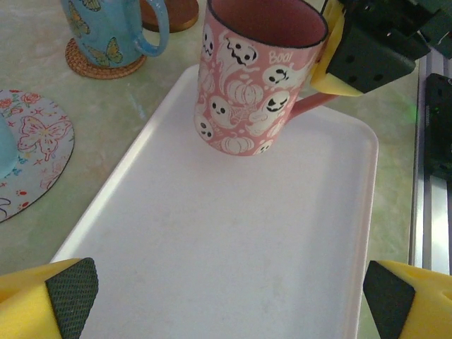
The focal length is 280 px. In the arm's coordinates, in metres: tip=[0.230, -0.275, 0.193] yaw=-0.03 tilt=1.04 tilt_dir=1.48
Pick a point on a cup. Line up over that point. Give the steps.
Cup: pixel (247, 92)
Spot straight below the gripper: (207, 301)
Gap right in the picture ≈ 0.016 m
Gap up in the picture ≈ 0.126 m
Picture right, in the arm's axes = (cos(yaw), sin(yaw)) = (cos(-0.03), sin(-0.03)) = (1.000, -0.030)
Picture up, in the arm's axes = (-sin(yaw), cos(yaw)) = (0.030, 1.000)
Move = gap right × picture right + gap up × picture up = 0.016 × (1.000, -0.030) + 0.126 × (0.030, 1.000) = (0.020, 0.126) m
Goal = tip + move = (0.230, -0.275) + (0.020, 0.126) = (0.250, -0.149) m
Length of the move = √(0.020² + 0.126²) = 0.128 m
Lined up before moving (within 0.02 m)? 0.128 ≥ 0.02, so no
